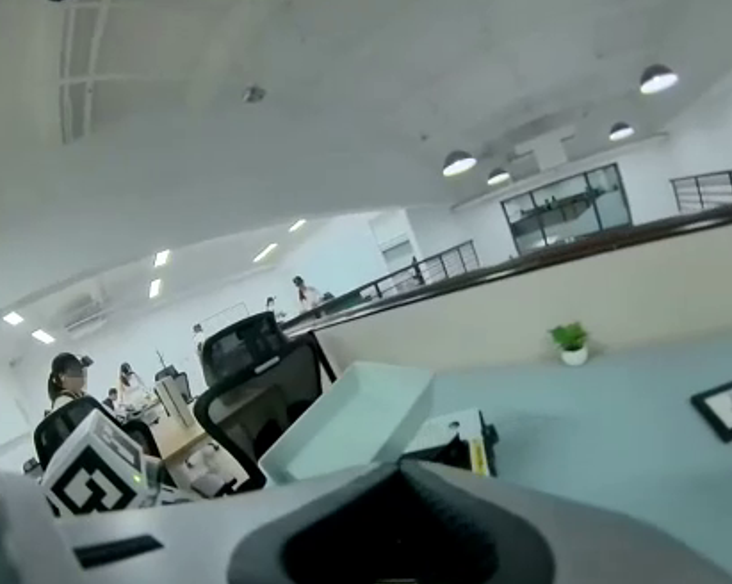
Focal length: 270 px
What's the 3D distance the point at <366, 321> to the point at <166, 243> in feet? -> Just about 8.1 feet.
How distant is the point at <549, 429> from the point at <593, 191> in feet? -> approx 22.6 feet
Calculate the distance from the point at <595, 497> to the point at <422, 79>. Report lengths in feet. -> Straight line: 14.7 feet.
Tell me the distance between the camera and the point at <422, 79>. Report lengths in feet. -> It's 10.7 feet away.
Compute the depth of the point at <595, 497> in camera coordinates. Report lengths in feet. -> Its depth is about 0.7 feet.
